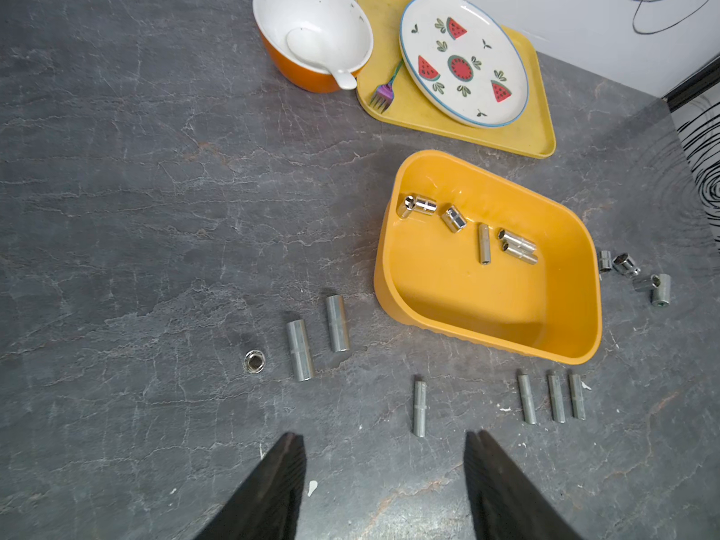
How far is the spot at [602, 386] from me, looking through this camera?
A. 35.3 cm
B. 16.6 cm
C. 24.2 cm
A
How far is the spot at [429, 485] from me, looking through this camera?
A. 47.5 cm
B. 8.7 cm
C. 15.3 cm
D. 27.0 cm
D
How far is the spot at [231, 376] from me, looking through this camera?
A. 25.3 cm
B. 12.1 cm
A
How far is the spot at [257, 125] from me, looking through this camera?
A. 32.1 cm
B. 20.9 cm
A
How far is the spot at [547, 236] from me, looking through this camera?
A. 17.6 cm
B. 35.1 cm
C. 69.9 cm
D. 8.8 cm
B
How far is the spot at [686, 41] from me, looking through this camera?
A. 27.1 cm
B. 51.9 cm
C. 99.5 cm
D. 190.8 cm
B
